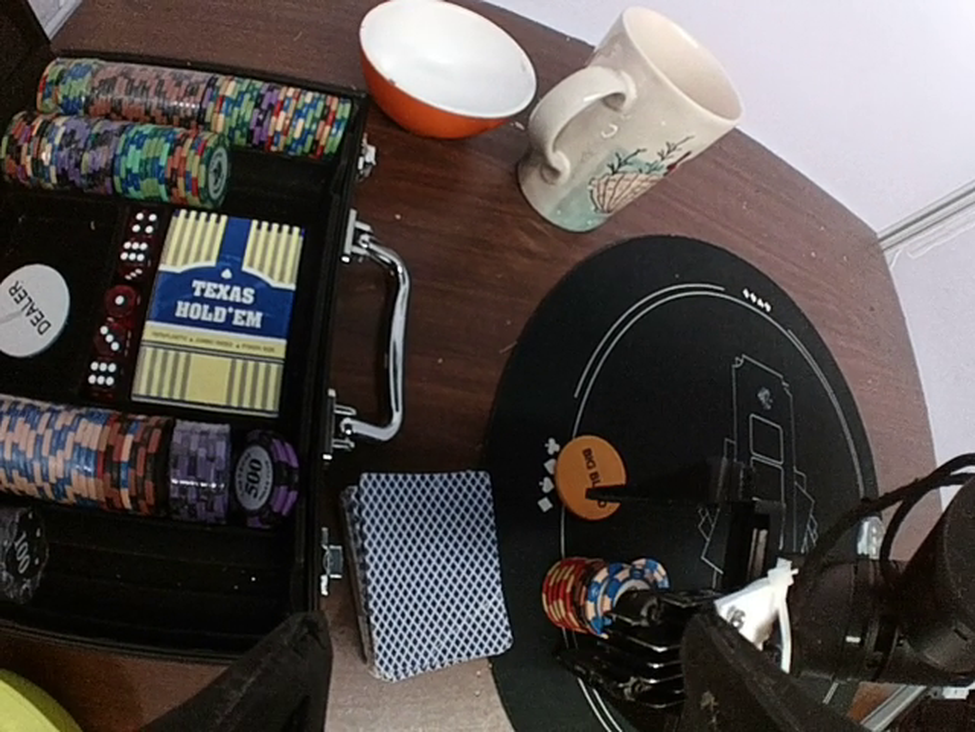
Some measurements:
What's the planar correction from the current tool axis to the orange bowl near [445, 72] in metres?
Left 0.045 m; up 0.149 m.
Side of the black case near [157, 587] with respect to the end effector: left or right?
Left.
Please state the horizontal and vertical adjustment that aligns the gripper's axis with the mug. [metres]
Right 0.071 m; up 0.120 m.
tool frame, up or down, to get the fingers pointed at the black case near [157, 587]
Down.
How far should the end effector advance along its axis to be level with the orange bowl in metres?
0.305 m.
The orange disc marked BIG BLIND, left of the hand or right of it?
Right.
